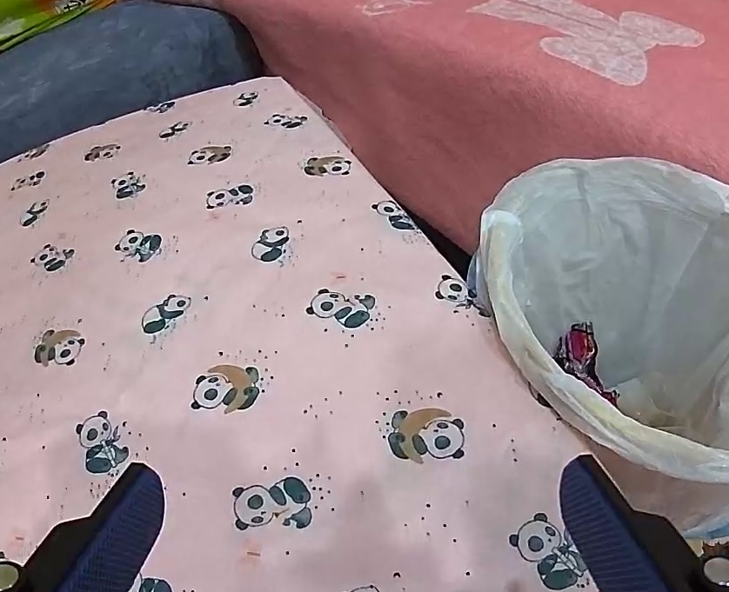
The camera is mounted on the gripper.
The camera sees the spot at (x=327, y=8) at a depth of 22.6 inches.
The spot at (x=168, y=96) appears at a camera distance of 28.5 inches.
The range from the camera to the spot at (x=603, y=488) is 3.8 inches.
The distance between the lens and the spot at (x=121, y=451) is 9.3 inches.
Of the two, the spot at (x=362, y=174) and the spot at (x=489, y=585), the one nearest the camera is the spot at (x=489, y=585).
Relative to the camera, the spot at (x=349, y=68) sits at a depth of 23.2 inches.
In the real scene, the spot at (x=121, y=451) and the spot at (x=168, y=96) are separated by 25.1 inches, point to point.
